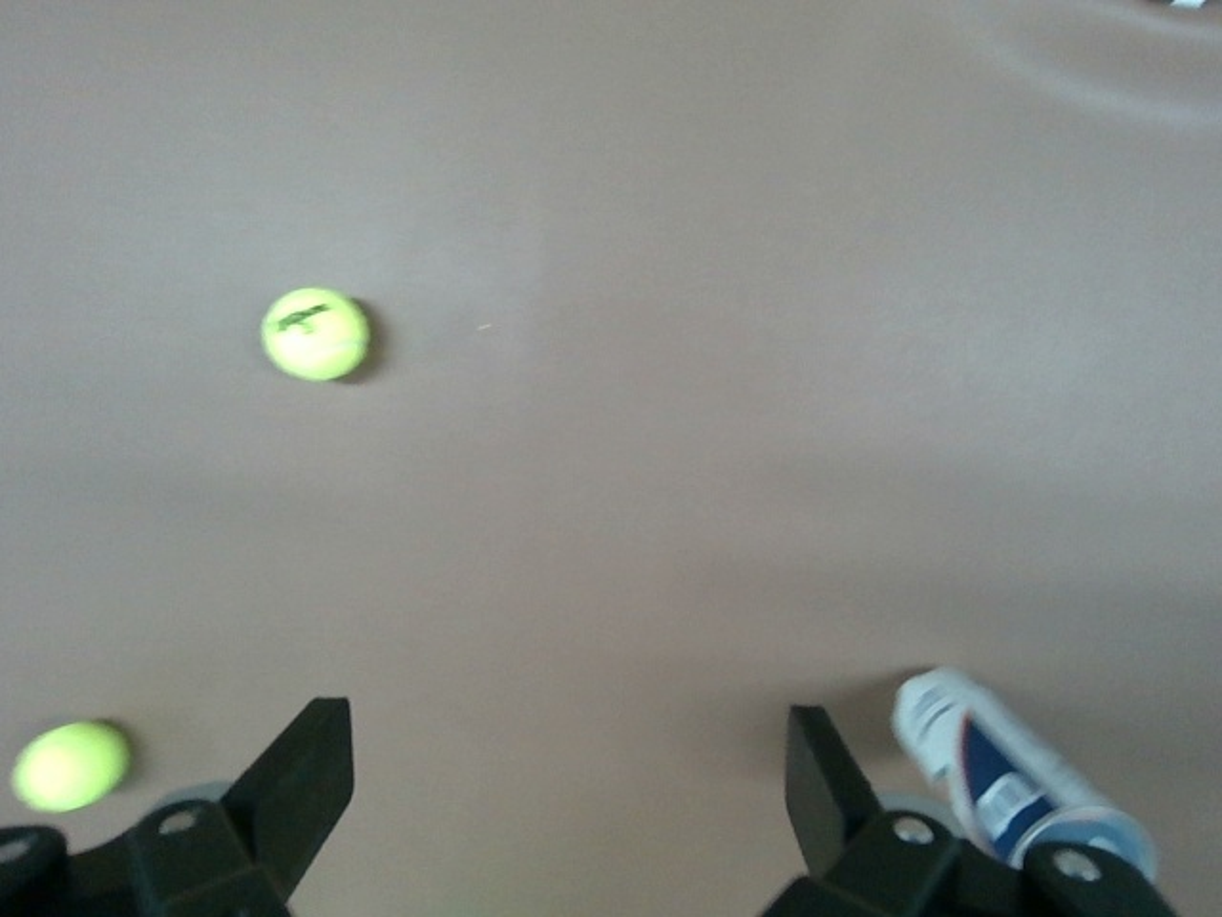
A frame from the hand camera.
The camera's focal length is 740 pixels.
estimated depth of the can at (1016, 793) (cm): 44.5
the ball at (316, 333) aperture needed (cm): 7.5
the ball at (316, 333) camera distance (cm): 53.0
